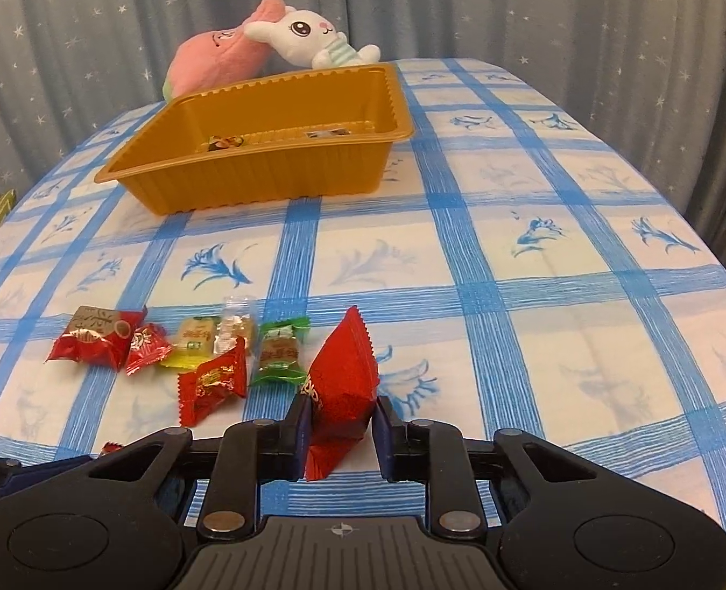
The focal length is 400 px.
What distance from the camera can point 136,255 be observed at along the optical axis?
300mm

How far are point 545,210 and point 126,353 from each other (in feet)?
1.04

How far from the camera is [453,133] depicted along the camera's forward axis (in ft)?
1.33

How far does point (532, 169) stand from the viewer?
0.34m

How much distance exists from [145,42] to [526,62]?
0.83 m

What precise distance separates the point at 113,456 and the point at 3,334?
1.033 ft

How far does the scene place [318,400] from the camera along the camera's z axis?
132 millimetres

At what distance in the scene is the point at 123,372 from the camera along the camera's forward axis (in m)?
0.21

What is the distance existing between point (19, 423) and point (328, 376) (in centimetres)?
22.6

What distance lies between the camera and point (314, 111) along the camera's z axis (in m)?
0.43

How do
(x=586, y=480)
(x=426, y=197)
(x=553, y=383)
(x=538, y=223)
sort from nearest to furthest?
(x=586, y=480) < (x=553, y=383) < (x=538, y=223) < (x=426, y=197)

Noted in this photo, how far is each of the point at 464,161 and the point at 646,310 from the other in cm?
21.8

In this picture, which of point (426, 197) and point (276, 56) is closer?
point (426, 197)

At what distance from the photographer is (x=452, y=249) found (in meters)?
0.27

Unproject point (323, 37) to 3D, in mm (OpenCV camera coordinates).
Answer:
(-51, -366, 486)

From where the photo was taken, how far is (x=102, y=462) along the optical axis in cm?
6.5

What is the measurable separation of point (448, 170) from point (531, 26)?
63.9cm

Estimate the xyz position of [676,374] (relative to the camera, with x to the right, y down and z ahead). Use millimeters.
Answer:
(180, 43, 175)

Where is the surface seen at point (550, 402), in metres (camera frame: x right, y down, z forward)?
(0.093, 0.052, 0.178)

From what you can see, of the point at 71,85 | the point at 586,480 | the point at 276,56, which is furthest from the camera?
the point at 71,85

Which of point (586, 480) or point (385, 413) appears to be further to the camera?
point (385, 413)

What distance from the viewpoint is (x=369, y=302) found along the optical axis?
0.24m
